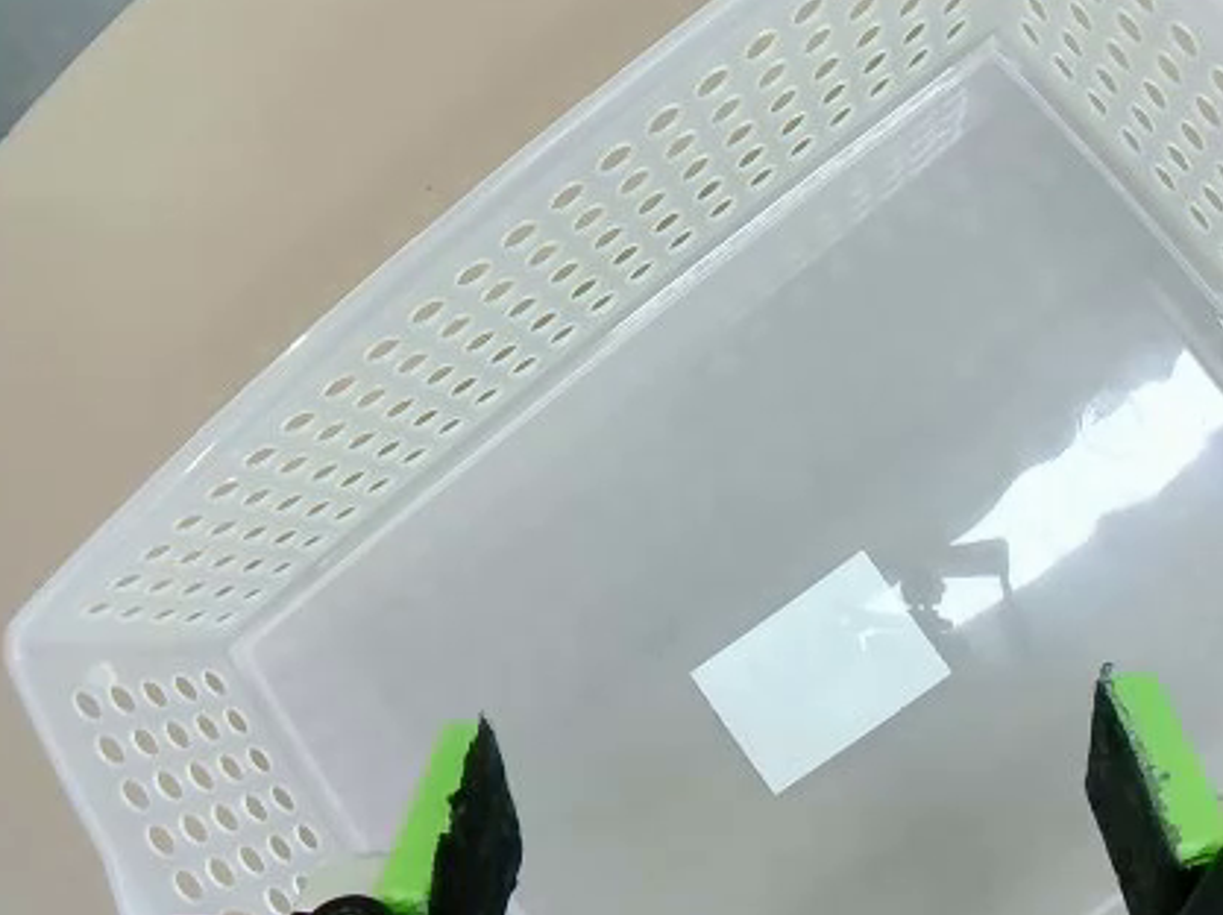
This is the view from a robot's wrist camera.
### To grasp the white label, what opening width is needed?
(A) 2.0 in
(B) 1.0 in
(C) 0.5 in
A

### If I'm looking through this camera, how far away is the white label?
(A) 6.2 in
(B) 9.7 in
B

